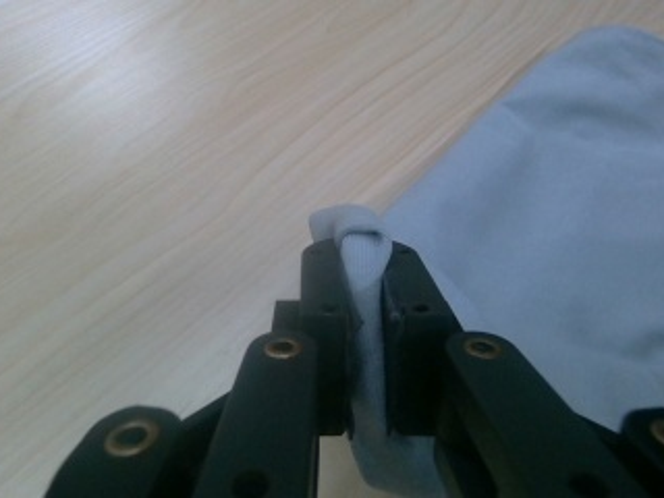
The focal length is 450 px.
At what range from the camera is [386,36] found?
0.31 m

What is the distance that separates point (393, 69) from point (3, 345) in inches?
10.32

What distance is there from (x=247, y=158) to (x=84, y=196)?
85 millimetres

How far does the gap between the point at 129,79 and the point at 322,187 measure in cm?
13.5

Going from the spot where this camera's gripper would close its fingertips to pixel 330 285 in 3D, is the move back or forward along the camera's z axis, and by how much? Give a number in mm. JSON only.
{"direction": "back", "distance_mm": 24}

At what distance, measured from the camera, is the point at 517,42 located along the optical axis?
12.72 inches

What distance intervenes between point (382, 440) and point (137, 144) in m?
0.21

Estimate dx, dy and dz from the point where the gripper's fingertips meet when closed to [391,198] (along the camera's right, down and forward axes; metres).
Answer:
(0.027, -0.035, 0.129)

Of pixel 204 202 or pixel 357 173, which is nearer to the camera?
pixel 204 202

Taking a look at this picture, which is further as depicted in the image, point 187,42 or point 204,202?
point 187,42

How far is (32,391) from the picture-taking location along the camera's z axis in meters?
0.17

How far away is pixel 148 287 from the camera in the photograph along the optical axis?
202 millimetres

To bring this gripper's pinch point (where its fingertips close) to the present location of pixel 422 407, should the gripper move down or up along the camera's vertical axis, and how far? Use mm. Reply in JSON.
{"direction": "down", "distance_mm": 21}

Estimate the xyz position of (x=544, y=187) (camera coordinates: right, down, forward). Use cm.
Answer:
(11.5, -3.3, 24.9)

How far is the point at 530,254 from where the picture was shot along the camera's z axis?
0.747 feet

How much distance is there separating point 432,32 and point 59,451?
0.33 metres

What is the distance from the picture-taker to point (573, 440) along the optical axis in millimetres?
54

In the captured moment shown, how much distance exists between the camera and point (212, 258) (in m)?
0.21

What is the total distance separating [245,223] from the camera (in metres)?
0.23

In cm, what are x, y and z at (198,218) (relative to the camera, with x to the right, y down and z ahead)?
(-6.7, -1.5, 22.3)

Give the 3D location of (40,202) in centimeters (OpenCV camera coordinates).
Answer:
(-14.5, -2.3, 21.6)

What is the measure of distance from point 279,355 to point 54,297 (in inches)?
6.64

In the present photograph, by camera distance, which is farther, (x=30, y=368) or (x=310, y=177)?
(x=310, y=177)

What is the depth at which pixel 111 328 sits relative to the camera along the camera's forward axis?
0.627ft

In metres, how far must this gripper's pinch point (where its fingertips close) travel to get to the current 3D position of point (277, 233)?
0.12

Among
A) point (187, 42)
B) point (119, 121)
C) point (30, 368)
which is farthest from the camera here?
point (187, 42)

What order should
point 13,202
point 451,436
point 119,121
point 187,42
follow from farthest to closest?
point 187,42 → point 119,121 → point 13,202 → point 451,436
